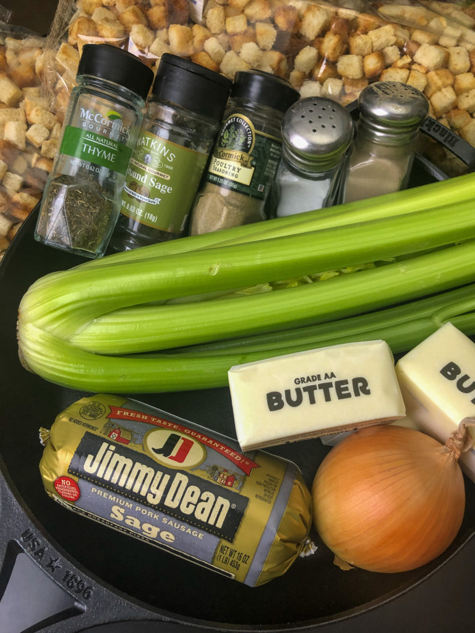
the mccormick thyme jar seen at x=94, y=151 distance from viewpoint: 0.35m.
the mccormick thyme jar seen at x=94, y=151 → the stick of butter seen at x=314, y=394 length: 0.18m.
the black jar cap seen at x=191, y=86 / the jimmy dean sausage roll seen at x=177, y=487 distance: 0.21m.
